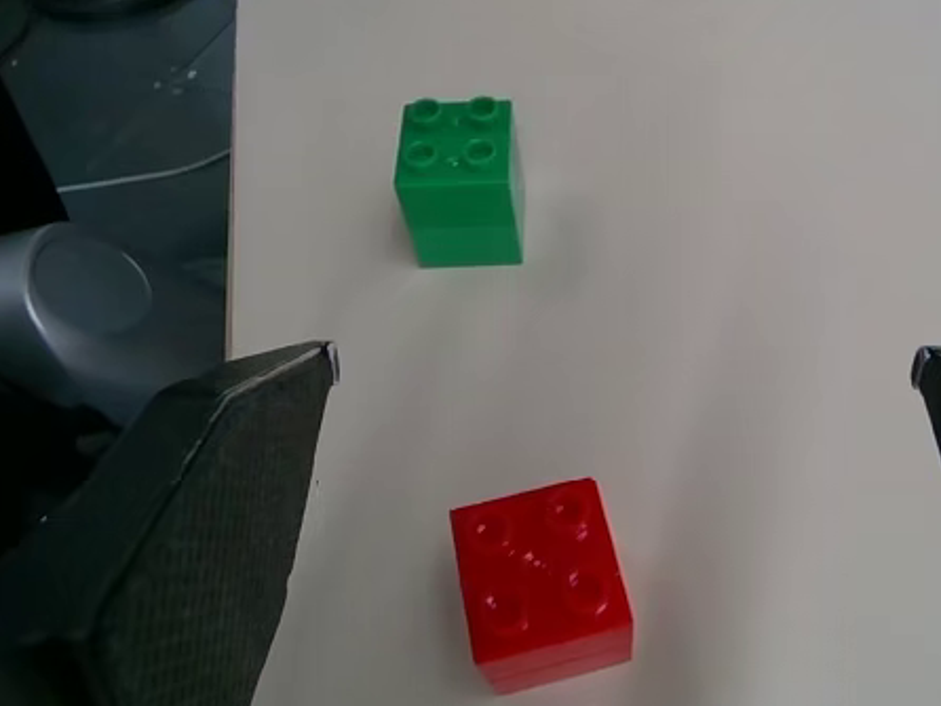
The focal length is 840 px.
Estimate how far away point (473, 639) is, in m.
0.155
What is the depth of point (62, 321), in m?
0.365
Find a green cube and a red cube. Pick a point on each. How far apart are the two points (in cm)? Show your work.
Green cube: pixel (458, 175), depth ≈ 21.4 cm
Red cube: pixel (539, 582), depth ≈ 15.9 cm
Gap across the image ≈ 9.0 cm
Depth gap = 21.4 − 15.9 = 5.5 cm
Straight-line distance = √(gap across the image² + depth gap²) = √(9.0² + 5.5²) = 10.5 cm
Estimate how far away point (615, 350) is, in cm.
22.4
